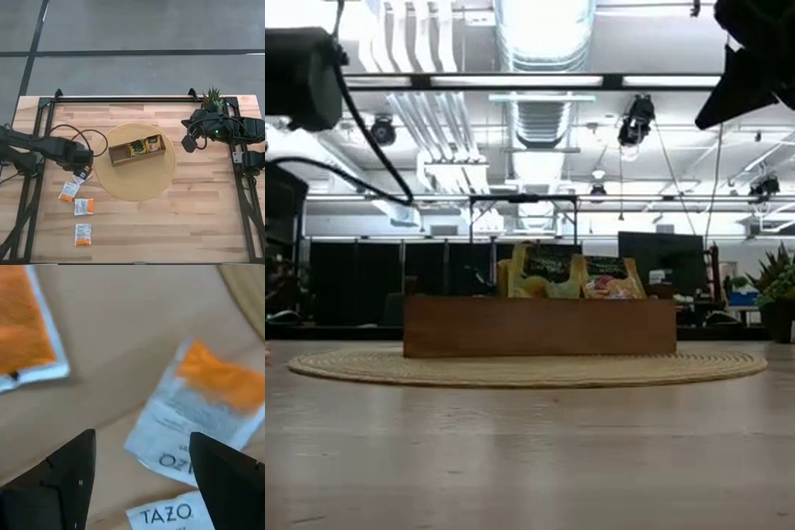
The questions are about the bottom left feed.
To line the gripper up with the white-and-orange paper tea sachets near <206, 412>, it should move 3.7 cm right and 0.2 cm up.
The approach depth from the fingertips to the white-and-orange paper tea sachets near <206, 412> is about 3.0 cm.
